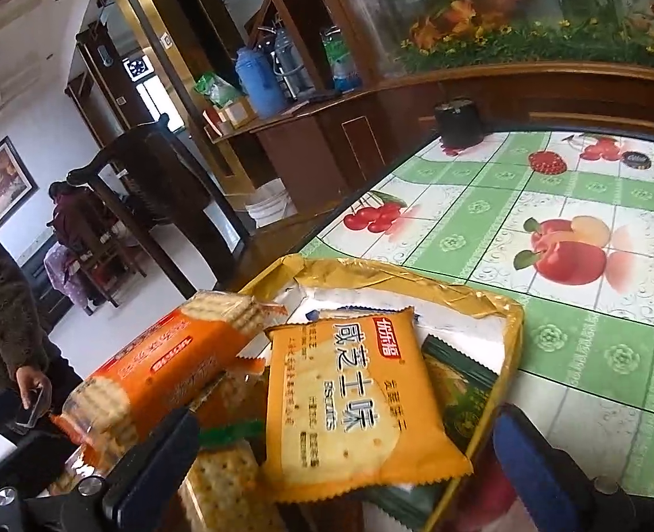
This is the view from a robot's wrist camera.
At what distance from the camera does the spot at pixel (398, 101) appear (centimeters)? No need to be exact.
119 centimeters

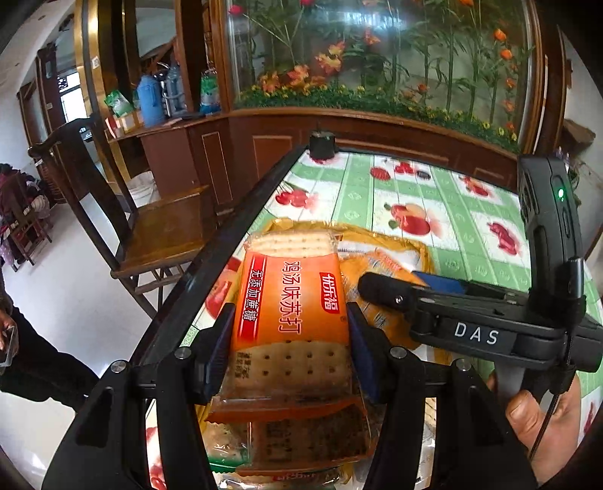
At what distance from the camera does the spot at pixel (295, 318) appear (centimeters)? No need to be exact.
10 centimeters

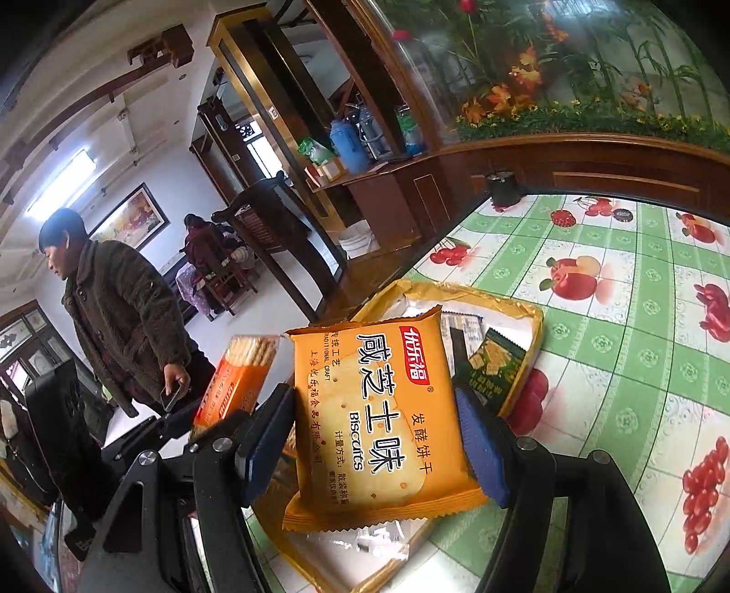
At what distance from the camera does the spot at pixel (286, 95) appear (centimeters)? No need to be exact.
150 centimeters

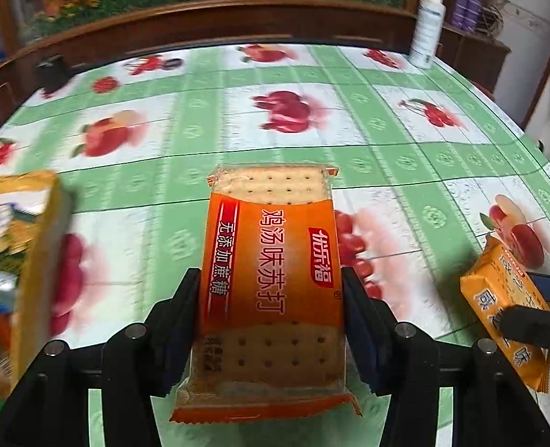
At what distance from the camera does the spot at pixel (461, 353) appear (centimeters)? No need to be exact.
7 centimeters

